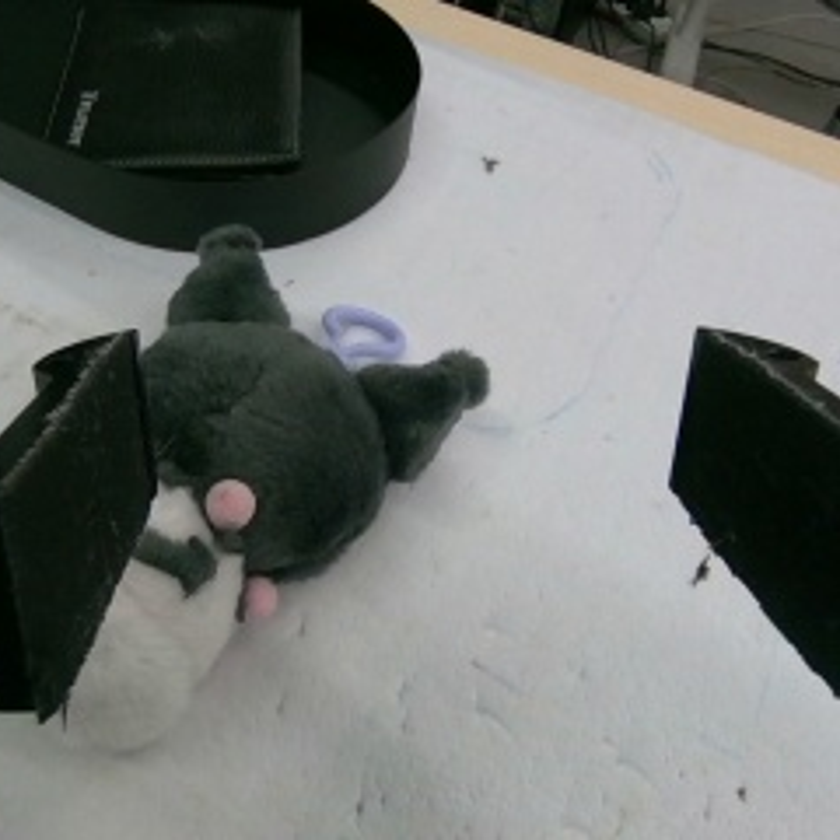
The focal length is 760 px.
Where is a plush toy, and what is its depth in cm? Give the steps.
Pixel: (288, 432)
Edges: (105, 743), (324, 352)
Size in the image = sqrt((324 - 105)^2 + (743 - 352)^2) = 448 px
Real size ≈ 9.2 cm
Distance from the camera = focal length * real size / size in the image = 760 * 9.2 / 448 = 15.6 cm
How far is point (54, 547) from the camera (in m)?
0.079
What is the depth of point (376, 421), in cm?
18.1
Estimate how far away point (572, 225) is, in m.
0.287
